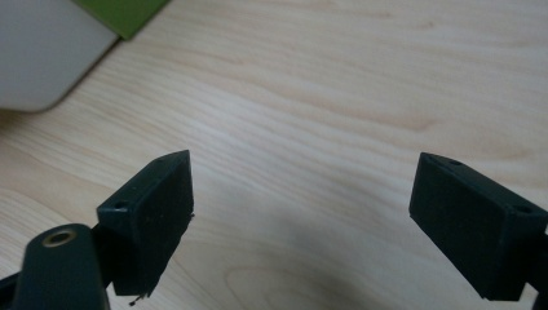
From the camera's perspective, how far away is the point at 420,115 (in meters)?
0.17

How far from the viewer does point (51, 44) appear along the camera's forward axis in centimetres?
16.9

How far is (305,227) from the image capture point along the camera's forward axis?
0.14m

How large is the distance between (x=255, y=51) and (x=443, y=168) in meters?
0.17

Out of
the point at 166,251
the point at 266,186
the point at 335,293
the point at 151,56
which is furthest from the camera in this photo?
the point at 151,56

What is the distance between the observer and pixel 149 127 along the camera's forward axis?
0.18 m

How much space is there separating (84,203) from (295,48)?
0.17 m

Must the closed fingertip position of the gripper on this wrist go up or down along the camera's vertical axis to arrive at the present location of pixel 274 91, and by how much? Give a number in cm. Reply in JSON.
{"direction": "up", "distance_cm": 4.9}

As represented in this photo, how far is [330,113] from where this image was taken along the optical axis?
178 mm

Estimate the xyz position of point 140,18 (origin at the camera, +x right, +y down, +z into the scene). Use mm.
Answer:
(-105, -107, 220)

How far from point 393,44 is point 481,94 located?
0.223 ft

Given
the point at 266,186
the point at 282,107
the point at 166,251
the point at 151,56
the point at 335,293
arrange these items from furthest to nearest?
the point at 151,56 > the point at 282,107 > the point at 266,186 > the point at 335,293 > the point at 166,251

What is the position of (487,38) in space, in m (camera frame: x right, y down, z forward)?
(0.158, -0.086, 0.206)

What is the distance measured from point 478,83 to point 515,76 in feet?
0.08

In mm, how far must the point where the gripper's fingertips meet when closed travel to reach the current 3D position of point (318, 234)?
46

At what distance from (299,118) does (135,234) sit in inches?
5.12

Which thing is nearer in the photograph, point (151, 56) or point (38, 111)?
point (38, 111)

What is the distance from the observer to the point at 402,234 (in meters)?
0.14

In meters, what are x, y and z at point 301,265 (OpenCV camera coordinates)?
(0.014, 0.053, 0.134)

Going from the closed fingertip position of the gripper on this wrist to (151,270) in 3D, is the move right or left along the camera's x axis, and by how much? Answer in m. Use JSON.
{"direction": "left", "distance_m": 0.038}

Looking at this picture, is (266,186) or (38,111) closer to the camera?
(266,186)

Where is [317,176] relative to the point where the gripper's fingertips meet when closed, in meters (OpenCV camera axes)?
(0.016, 0.005, 0.044)

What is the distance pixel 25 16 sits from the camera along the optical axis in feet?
0.50

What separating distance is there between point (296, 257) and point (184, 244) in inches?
2.23

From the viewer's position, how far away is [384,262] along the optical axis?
0.438 feet

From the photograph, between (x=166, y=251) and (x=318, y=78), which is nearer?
(x=166, y=251)

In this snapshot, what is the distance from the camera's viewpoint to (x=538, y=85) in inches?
7.18
